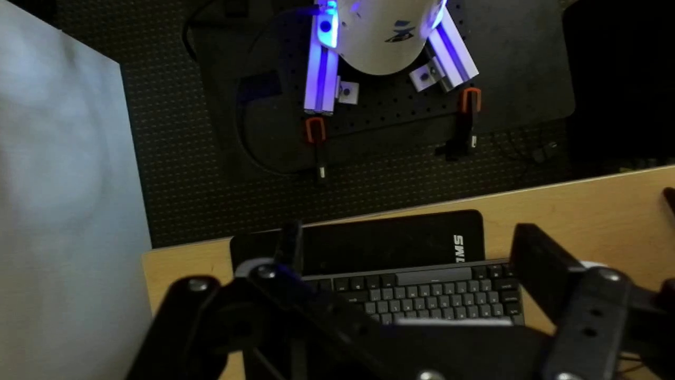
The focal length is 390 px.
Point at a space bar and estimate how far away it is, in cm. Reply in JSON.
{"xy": [457, 273], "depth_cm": 60.6}
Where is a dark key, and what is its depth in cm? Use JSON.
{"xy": [357, 285], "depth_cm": 60.3}
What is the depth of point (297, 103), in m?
0.63
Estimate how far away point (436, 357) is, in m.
0.08
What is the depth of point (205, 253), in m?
0.62
